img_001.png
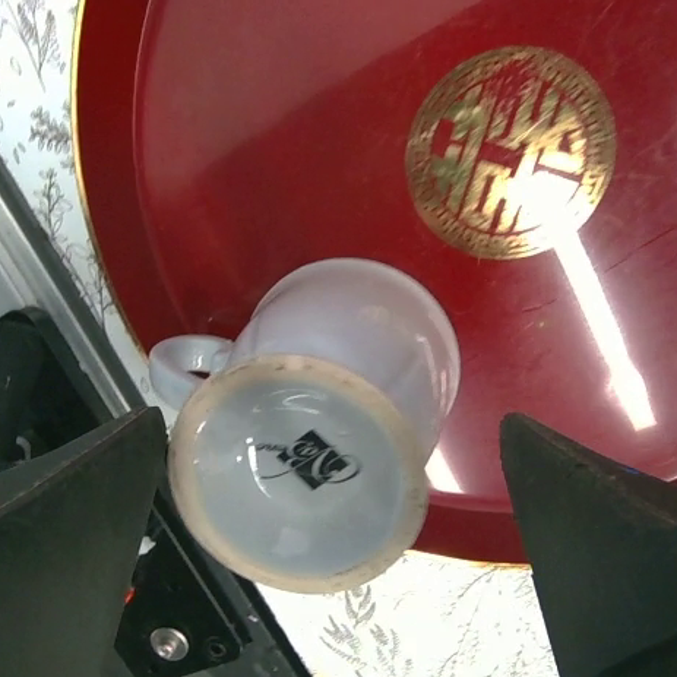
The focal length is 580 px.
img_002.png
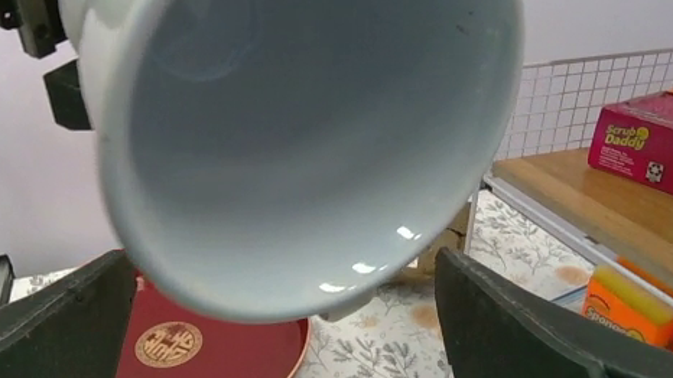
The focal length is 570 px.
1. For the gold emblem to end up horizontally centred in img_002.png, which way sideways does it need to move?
right
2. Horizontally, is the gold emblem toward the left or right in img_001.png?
right
